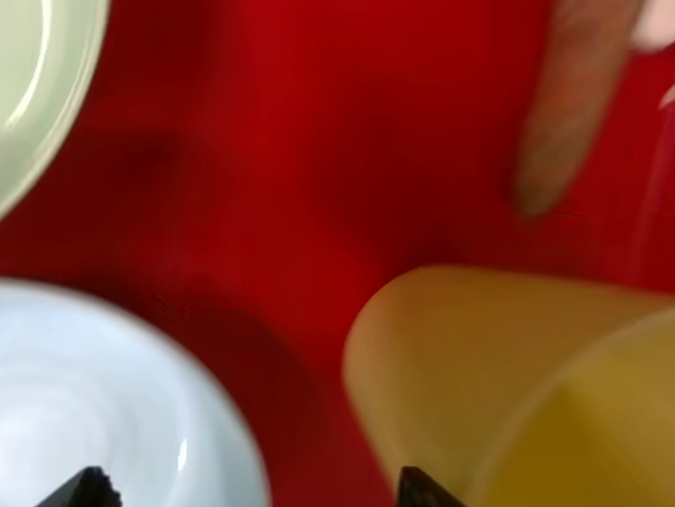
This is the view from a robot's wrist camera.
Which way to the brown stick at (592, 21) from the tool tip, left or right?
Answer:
right
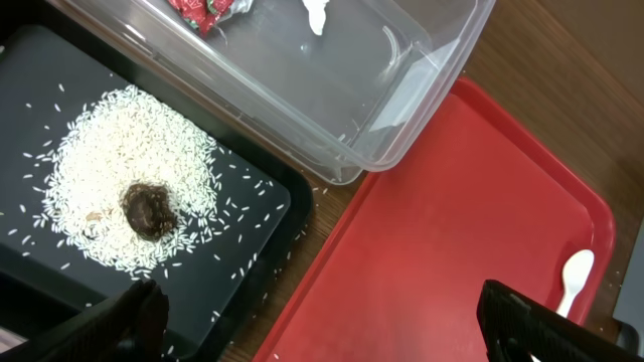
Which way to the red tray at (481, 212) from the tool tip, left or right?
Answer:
right
